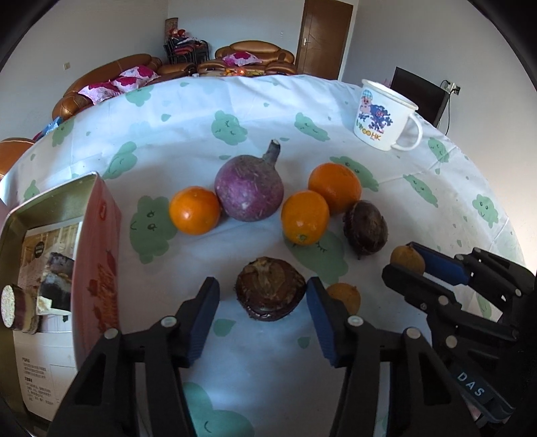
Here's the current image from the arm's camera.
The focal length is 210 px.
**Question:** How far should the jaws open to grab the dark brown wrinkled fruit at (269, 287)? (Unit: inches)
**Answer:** I'd estimate 1.4 inches.

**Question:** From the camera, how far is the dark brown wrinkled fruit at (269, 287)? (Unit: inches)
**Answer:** Roughly 4.2 inches from the viewpoint.

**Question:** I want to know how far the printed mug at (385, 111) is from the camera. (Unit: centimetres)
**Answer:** 21.9 centimetres, roughly.

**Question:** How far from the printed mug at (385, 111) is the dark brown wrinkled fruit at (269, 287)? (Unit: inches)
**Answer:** Around 11.3 inches, point to point.

